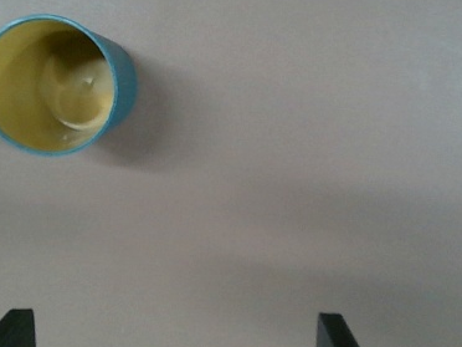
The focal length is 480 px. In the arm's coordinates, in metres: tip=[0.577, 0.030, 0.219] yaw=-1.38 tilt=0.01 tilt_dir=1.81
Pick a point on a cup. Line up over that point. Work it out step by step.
Cup: pixel (52, 83)
Where the gripper would land: (198, 191)
Error right in the picture ~ -0.111 m
Error up in the picture ~ 0.086 m
Picture right, in the arm's axes = (cos(yaw), sin(yaw)) = (cos(-1.38), sin(-1.38)) = (0.190, -0.982)
Picture up, in the arm's axes = (-sin(yaw), cos(yaw)) = (0.982, 0.190)
Move = error right * picture right + error up * picture up = -0.111 * (0.190, -0.982) + 0.086 * (0.982, 0.190) = (0.063, 0.125) m
Goal = tip + move = (0.577, 0.030) + (0.063, 0.125) = (0.640, 0.155) m
Length of the move = sqrt(0.063**2 + 0.125**2) = 0.140 m
Lined up already (within 0.02 m)? 0.140 >= 0.02, so no
